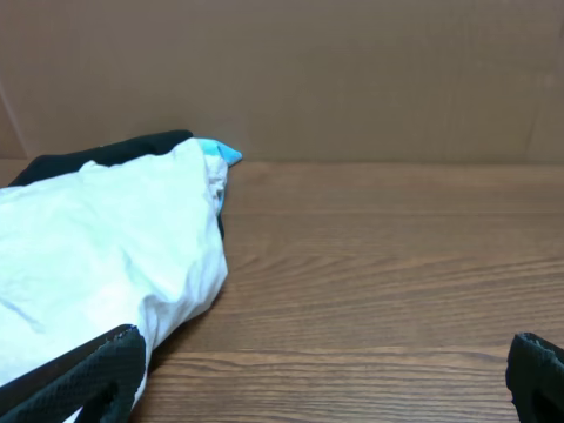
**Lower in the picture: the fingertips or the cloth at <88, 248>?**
The fingertips

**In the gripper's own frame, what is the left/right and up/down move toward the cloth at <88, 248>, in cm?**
Left 18.3 centimeters, down 8.0 centimeters

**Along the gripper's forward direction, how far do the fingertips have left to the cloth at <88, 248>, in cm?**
17.7 centimeters

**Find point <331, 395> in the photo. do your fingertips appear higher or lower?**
Higher

